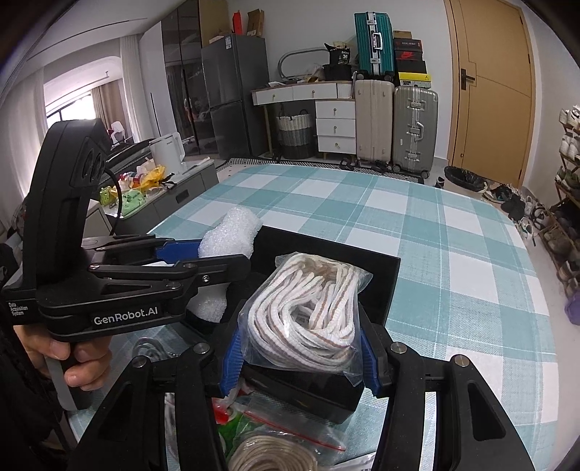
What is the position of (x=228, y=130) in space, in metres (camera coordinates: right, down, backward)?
(-0.775, -1.285, -2.024)

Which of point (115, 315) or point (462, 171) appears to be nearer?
point (115, 315)

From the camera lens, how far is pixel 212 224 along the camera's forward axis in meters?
0.363

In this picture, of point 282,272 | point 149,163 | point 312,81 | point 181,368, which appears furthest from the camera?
point 312,81

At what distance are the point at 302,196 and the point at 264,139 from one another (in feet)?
6.734

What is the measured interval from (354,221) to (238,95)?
7.022ft

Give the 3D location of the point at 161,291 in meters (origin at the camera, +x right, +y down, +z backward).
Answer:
(-0.063, 0.018, -0.085)

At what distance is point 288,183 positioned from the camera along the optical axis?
46.5cm

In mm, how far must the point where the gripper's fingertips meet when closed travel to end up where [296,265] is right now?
30

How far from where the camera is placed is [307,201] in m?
0.393

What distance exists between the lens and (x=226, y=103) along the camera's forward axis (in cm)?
182.9

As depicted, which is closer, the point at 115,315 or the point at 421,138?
the point at 115,315

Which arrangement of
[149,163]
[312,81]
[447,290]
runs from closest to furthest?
[447,290] < [149,163] < [312,81]

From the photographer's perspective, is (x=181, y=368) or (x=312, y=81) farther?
(x=312, y=81)

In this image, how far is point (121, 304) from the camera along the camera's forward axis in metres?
0.072

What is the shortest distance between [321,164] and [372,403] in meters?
1.898

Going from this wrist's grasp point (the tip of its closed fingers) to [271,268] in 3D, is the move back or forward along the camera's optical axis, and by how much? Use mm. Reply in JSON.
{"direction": "forward", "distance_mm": 96}

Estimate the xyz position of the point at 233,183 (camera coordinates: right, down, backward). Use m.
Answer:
(-0.163, -0.164, -0.501)

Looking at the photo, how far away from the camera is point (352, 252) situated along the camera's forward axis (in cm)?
17.6

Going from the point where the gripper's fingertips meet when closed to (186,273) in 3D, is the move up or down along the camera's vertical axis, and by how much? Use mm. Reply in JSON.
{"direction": "up", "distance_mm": 24}

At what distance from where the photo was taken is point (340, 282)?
125 millimetres

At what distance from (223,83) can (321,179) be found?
2127 mm

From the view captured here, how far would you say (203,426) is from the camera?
0.040m

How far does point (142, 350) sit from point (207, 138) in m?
2.907

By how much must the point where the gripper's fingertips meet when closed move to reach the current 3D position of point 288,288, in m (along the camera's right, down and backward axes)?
(-0.008, -0.016, 0.009)

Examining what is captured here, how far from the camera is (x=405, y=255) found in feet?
0.880

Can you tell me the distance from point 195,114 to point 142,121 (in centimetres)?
110.9
